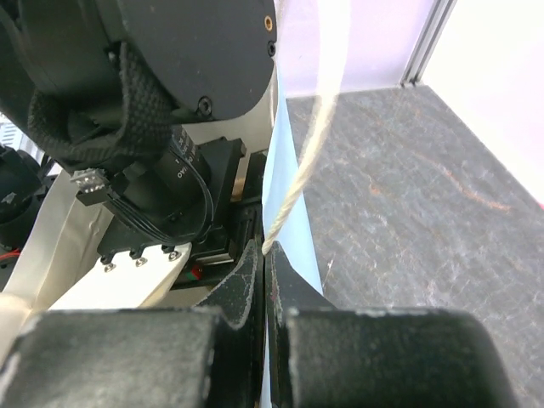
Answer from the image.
[INFO] the spot at pixel column 434, row 217 distance from lens (centimeters): 51.5
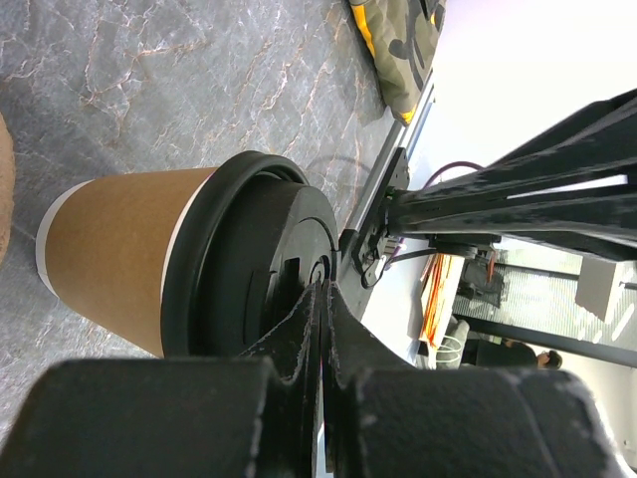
[INFO] the tan paper cup at pixel column 119, row 264 distance from lens (centimeters): 12.0
